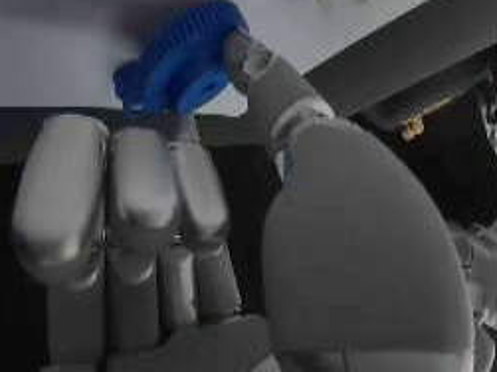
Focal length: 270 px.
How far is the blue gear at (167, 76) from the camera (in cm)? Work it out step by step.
Actual size ≈ 7.5 cm
Edges: (123, 110), (243, 20)
Size in the image = sqrt((243 - 123)^2 + (110 - 20)^2) = 150 px
Depth = focal length * actual size / size in the image = 270 * 7.5 / 150 = 13.5 cm
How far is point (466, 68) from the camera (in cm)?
92.9
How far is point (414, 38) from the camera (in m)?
0.26
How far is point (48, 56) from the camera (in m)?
0.10
